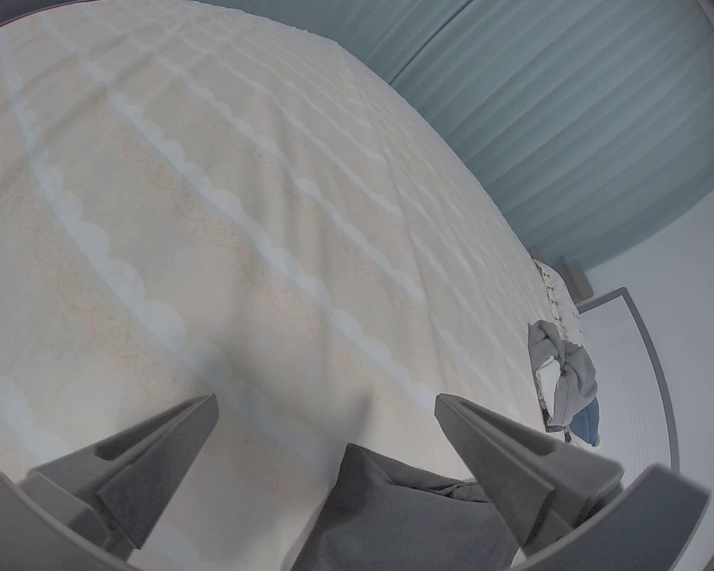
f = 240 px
distance from camera to the point at 307,345? A rough figure will do.
13 cm
Give me the direct distance from the point at 482,162 to the point at 182,209. A rough figure will do.
150 cm
Next: the point at 374,208 or the point at 182,209, which is closer to the camera?
the point at 182,209
Give me the range from the camera to the point at 482,162. A rough figure will do.
119 cm
Please verify whether the lens is less than 40 cm from the point at 308,179. (yes/no)
yes
Please report the distance between the lens and the point at 322,164. A rough figure will do.
22 cm
Quick one: depth of the point at 333,328? A rough figure will do.
15 cm
The point at 333,328 is how far from the point at 308,179? A rough figure will do.
13 cm
